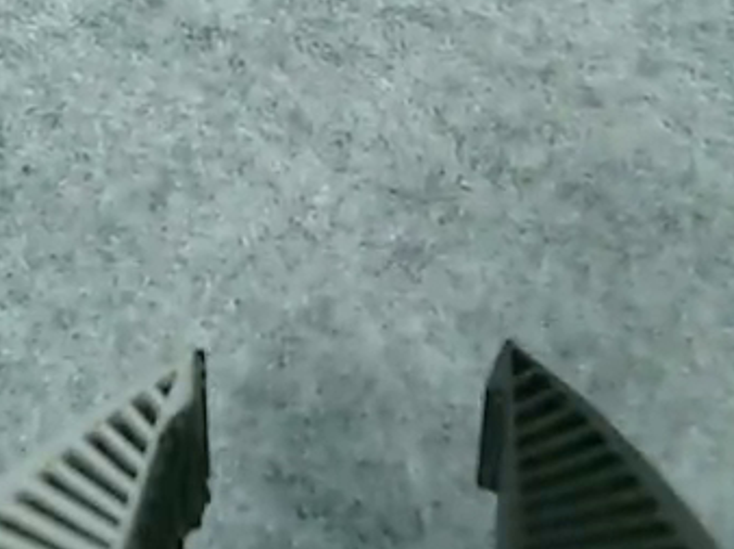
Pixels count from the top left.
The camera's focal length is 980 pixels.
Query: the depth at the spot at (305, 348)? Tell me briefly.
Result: Somewhere near 0.175 m.
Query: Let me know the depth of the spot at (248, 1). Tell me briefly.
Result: It's roughly 0.192 m from the lens.
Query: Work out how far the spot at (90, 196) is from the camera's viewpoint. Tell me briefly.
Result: Somewhere near 0.174 m.
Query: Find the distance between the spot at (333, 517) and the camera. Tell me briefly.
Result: Its depth is about 0.169 m.
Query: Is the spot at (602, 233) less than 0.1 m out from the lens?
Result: Nope
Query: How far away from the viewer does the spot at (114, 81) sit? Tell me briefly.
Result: Roughly 0.181 m from the viewpoint.
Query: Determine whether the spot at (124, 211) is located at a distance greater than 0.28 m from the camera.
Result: Nope
